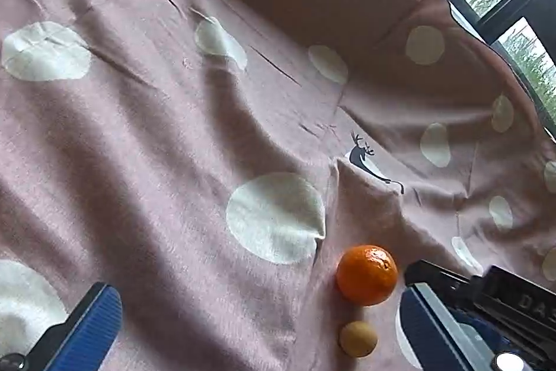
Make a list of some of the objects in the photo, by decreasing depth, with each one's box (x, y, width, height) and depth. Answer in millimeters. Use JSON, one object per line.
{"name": "orange fruit", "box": [335, 245, 63, 61], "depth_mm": 243}
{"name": "small brown round fruit", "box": [338, 321, 40, 37], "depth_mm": 224}

